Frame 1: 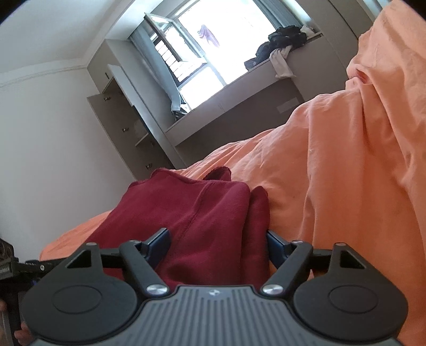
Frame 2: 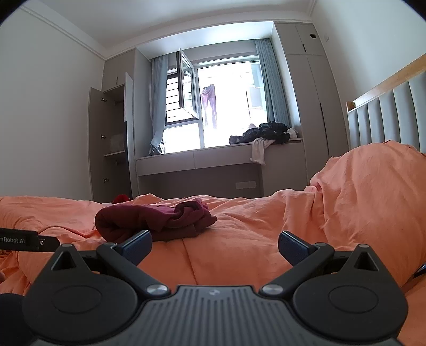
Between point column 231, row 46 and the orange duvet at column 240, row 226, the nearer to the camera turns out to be the orange duvet at column 240, row 226.
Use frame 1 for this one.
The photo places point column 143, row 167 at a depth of two hundred thirty centimetres.
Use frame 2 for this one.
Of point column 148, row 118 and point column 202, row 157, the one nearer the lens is point column 202, row 157.
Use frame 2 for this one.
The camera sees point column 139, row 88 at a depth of two hundred twenty-two centimetres.
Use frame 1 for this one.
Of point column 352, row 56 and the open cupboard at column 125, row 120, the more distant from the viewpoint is the open cupboard at column 125, row 120.
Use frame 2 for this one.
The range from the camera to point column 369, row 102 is ninety-six centimetres.
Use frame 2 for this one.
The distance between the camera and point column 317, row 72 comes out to one hundred seventy-seven centimetres.
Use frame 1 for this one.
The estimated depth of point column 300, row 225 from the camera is fifteen centimetres.
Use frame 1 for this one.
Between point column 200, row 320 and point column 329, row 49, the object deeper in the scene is point column 329, row 49.
